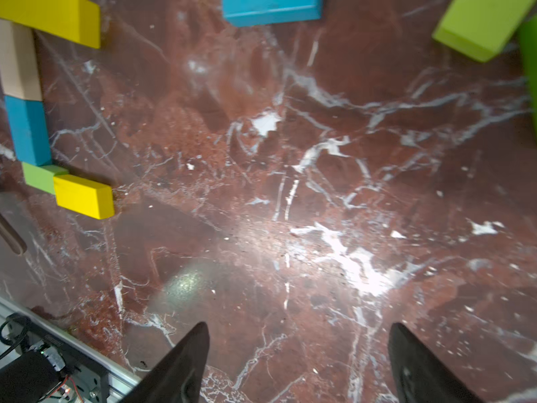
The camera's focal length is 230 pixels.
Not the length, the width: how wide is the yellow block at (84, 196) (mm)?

34

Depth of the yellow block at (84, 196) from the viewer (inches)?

8.7

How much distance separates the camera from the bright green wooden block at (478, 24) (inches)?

4.2

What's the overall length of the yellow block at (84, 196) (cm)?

6.3

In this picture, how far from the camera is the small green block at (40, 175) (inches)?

9.3

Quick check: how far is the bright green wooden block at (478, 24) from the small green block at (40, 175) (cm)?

38.3

